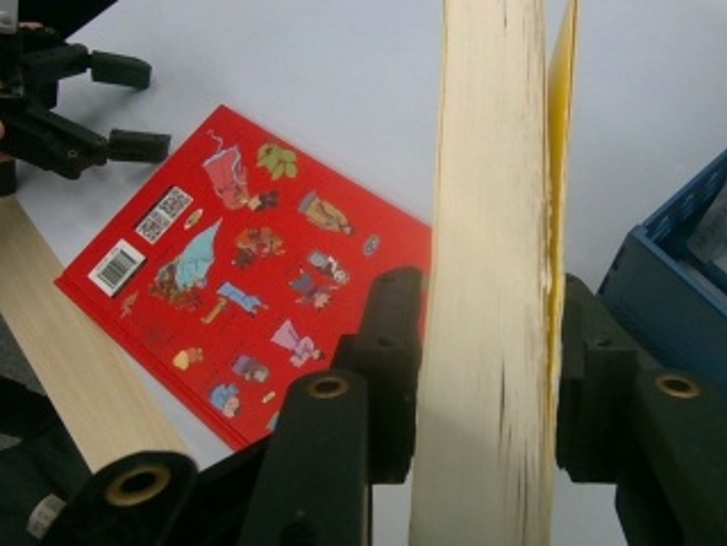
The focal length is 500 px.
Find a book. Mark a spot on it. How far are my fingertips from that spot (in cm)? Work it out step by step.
Where the fingertips would meet: pixel (465, 302), depth ~ 11.2 cm
Book: pixel (221, 278), depth ~ 32.2 cm
Forward = object depth - fingertip depth = 32.2 - 11.2 = 21.0 cm
Right of the fingertips ~ -14.2 cm
Down from the fingertips ~ -0.3 cm
Total distance = sqrt(forward**2 + right**2 + down**2) = sqrt(21.0**2 + (-14.2)**2 + (-0.3)**2) = 25.4 cm
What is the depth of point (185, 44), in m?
0.423
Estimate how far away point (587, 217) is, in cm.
31.0
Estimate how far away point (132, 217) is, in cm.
35.0
